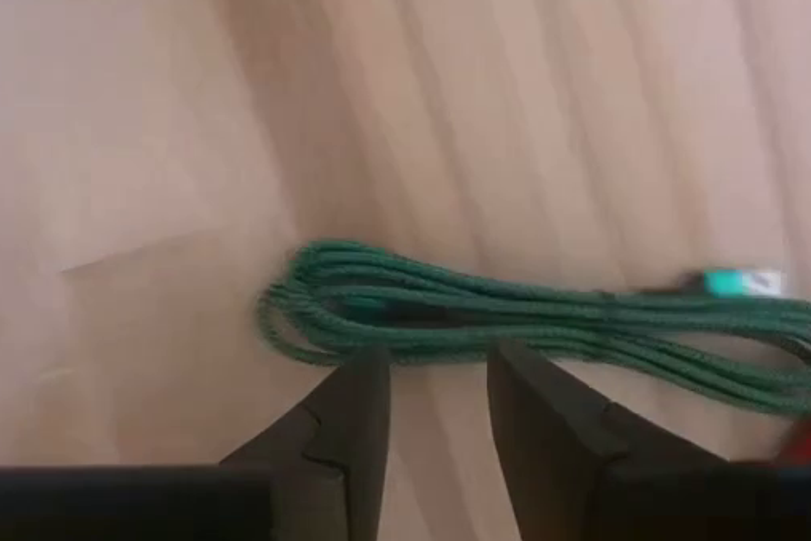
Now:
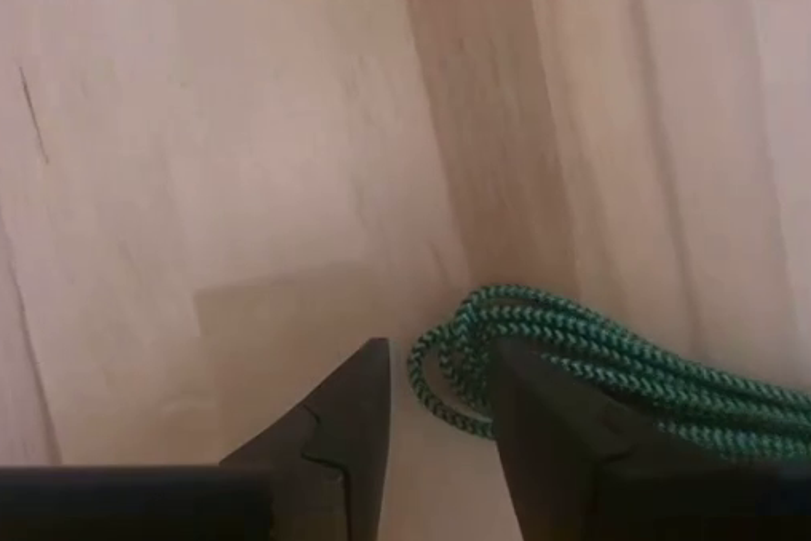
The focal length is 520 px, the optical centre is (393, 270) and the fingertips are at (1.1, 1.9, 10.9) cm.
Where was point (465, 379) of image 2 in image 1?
[302, 316]
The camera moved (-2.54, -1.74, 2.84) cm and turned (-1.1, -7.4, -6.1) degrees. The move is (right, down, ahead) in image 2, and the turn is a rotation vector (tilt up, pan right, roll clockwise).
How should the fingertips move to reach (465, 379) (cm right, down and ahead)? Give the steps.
In image 1: (302, 316)
Lens distortion: small
Without the rotation = (302, 316) rotated by (1.1, 7.4, 6.1) degrees = (366, 299)
Disparity in x = 366 - 465 = -99 px
Pixels from centre = 366 - 393 = -27 px
Depth = (focal length * move right - pixels from centre * move ahead) / disparity = (520 * (-2.54) - (-27) * 2.84) / (-99) = (-1320.8 - (-76.68)) / (-99) = -1244.12 / (-99) = 12.6 cm
Right of the camera = (x - centre x) * depth / focal length = (465 - 393) * 12.6 / 520 = 1.7 cm
Down from the camera = (y - centre y) * depth / focal length = (379 - 270) * 12.6 / 520 = 2.6 cm
From the fingertips = (right, down, depth) - fingertips = (1.7, 2.6, 12.6) - (1.1, 1.9, 10.9) = (0.6, 0.7, 1.7) cm
Would the fingertips close on that exact spot? maybe
